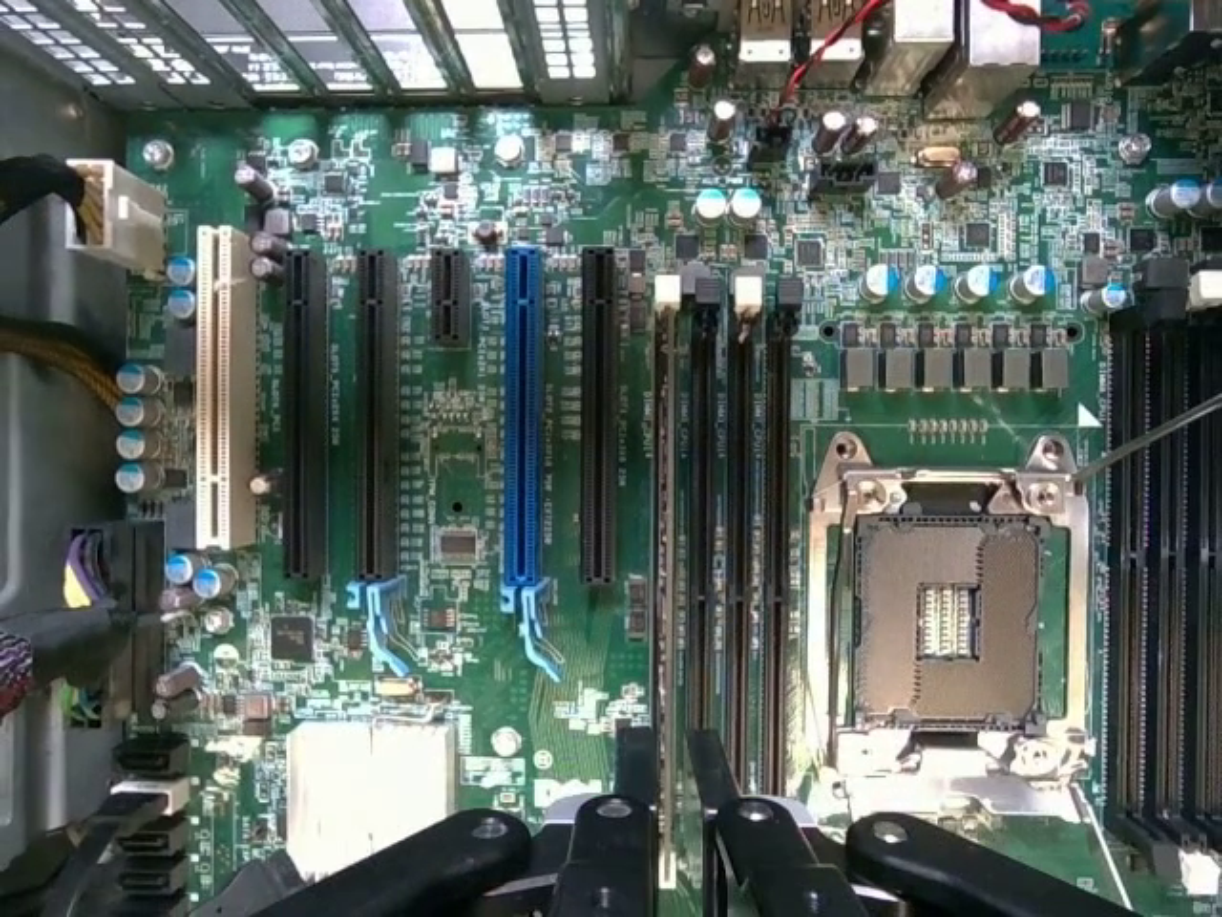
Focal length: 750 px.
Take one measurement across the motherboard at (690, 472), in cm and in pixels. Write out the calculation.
Actual size ≈ 26.1 cm
Edge pixels: (121, 472), (1072, 472)
Size in the image = 1072 - 121 = 951 px
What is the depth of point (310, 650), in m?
0.21
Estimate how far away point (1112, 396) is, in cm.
20.4
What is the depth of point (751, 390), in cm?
20.6
